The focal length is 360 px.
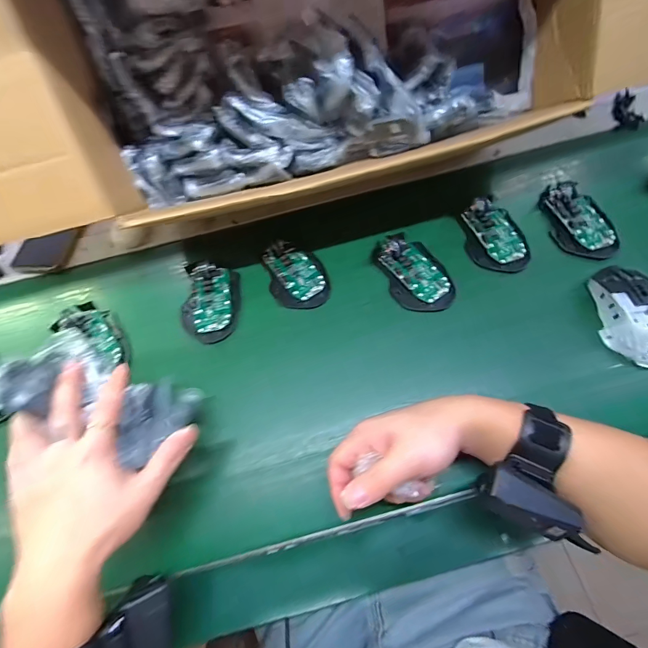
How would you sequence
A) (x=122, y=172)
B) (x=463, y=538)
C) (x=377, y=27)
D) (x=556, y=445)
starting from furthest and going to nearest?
(x=377, y=27) → (x=122, y=172) → (x=463, y=538) → (x=556, y=445)

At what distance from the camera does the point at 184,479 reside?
0.40 meters

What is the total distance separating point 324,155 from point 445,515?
1.346 feet

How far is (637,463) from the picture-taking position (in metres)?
0.27

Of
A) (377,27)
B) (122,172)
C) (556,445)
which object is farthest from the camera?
(377,27)

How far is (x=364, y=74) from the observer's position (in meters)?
0.39

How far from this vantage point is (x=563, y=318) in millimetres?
424

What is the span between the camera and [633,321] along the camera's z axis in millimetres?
367

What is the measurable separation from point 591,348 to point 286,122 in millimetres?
432

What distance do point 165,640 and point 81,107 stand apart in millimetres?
460

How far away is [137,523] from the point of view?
10.94 inches

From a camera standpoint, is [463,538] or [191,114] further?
[191,114]

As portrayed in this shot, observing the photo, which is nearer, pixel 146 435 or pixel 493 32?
pixel 146 435

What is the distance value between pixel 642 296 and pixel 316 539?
1.356 ft

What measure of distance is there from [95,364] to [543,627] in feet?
1.85

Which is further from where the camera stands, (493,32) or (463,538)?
(493,32)

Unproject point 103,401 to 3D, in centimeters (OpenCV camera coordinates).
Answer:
(-19.5, 6.8, 31.5)

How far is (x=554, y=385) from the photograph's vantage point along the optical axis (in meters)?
0.45

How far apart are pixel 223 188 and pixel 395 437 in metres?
0.35

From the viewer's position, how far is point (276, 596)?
1.048 ft

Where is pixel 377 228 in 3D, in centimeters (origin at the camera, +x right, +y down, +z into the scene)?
(9.6, -17.1, 64.2)

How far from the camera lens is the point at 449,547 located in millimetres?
326

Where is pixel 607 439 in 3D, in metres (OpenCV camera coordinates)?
(0.226, 0.092, 0.285)
